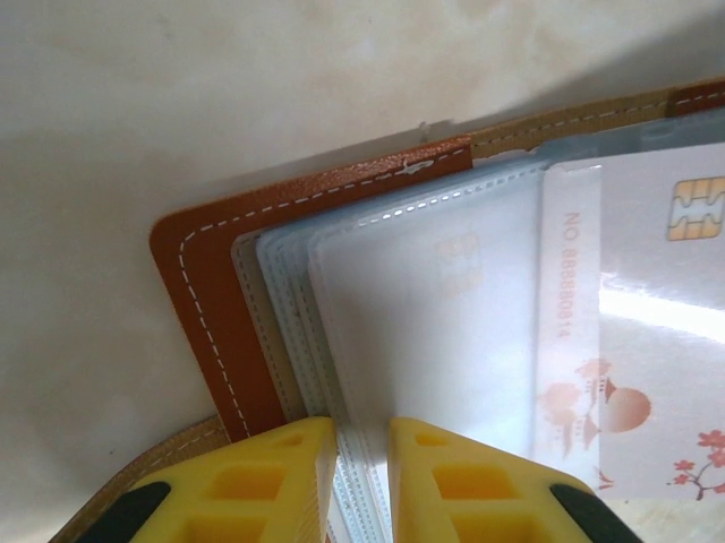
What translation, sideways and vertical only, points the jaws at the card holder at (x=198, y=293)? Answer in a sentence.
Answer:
Correction is 0.03 m left and 0.04 m up.
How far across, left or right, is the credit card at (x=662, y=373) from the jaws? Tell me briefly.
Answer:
About 0.07 m right, I think.
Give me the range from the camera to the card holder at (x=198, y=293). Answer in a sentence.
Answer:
The camera is 0.07 m from the card holder at (x=198, y=293).
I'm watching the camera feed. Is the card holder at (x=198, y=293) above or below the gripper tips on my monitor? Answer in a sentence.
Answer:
In the frame, the card holder at (x=198, y=293) is above the gripper tips.
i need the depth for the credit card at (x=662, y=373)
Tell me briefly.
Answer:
0.10 m from the camera.
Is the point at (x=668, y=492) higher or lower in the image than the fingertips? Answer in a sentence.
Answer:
The point at (x=668, y=492) is lower in the image.
